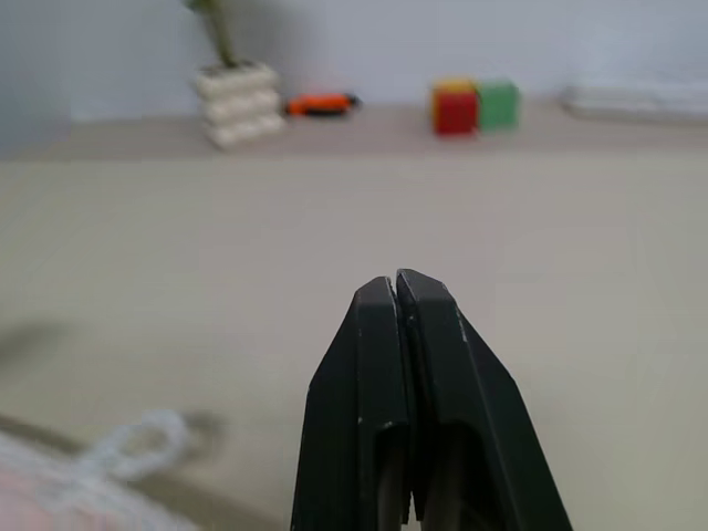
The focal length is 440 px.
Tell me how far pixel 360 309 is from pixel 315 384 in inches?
0.63

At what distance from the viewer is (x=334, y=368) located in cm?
6.9

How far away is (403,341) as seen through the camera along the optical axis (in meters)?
0.076

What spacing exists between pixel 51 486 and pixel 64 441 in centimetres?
1.9

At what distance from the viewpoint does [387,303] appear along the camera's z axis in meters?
0.078

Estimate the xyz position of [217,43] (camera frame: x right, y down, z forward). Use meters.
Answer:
(-0.149, -0.251, 0.496)

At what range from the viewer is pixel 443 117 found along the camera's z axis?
1.453ft

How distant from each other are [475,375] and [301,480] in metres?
0.028

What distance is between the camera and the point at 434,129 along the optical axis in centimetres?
46.3

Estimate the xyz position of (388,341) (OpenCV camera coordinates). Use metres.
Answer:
(0.006, 0.012, 0.070)

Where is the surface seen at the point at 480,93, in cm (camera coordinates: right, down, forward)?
(13.2, -17.1, 43.7)

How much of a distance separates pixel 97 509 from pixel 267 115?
1.488 ft

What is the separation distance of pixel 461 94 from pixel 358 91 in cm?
20.7

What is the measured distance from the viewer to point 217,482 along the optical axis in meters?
0.150

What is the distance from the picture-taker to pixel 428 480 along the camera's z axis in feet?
0.209

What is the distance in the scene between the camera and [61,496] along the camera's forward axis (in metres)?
0.150

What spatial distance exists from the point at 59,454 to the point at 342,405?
15.9 cm

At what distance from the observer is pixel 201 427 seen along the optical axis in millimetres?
170
